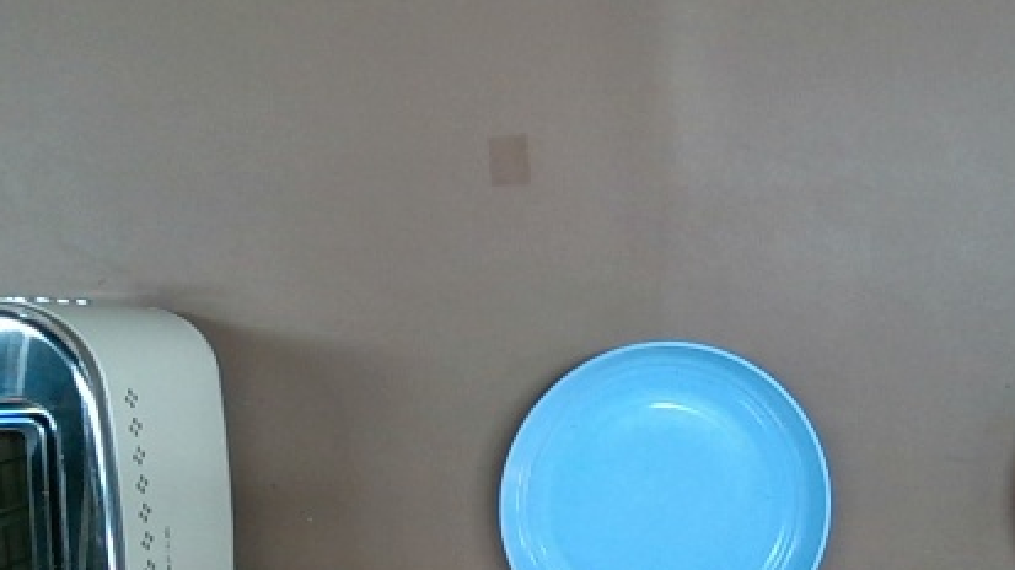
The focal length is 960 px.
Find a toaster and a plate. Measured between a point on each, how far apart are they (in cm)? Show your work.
Toaster: pixel (47, 428), depth ≈ 39.8 cm
Plate: pixel (664, 502), depth ≈ 58.3 cm
Difference in the image plane ≈ 28.8 cm
Depth difference = 58.3 - 39.8 = 18.5 cm
Straight-line distance = √(difference in the image plane² + depth difference²) = √(28.8² + 18.5²) = 34.2 cm
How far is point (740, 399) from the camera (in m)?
0.575
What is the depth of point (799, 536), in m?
0.579
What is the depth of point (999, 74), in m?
0.581
